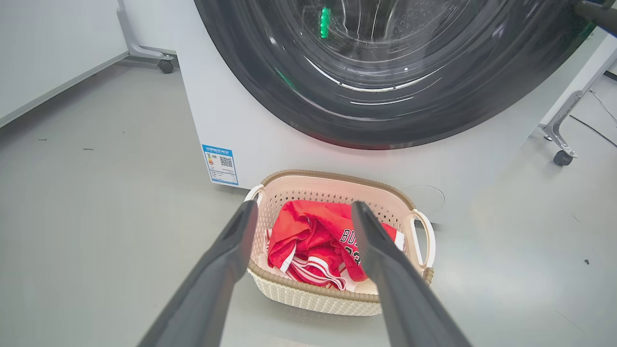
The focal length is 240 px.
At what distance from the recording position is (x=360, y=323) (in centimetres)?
39.6

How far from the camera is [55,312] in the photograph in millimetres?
307

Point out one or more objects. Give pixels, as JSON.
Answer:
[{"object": "basket", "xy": [337, 179]}]

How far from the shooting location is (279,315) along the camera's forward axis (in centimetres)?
38.4
